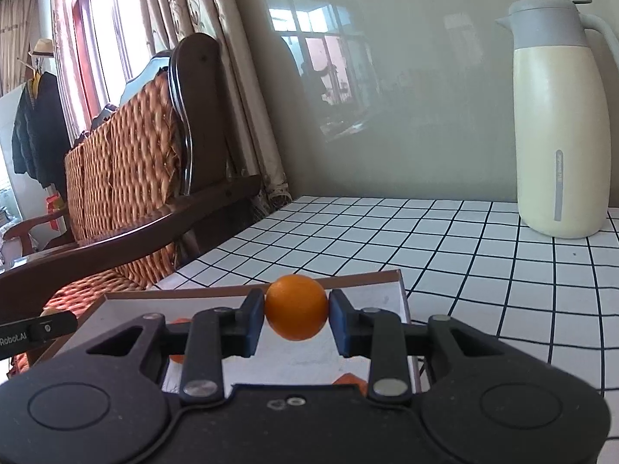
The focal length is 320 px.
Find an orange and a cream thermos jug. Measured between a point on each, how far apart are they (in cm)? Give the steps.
Orange: at (296, 305), depth ≈ 12.4 cm
Cream thermos jug: at (560, 101), depth ≈ 23.3 cm
Offset in the image plane ≈ 31.4 cm
Depth offset = 23.3 - 12.4 = 10.9 cm
Distance = √(offset in the image plane² + depth offset²) = √(31.4² + 10.9²) = 33.2 cm
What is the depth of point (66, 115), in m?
1.586
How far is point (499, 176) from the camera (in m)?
0.428
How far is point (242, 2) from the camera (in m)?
0.600
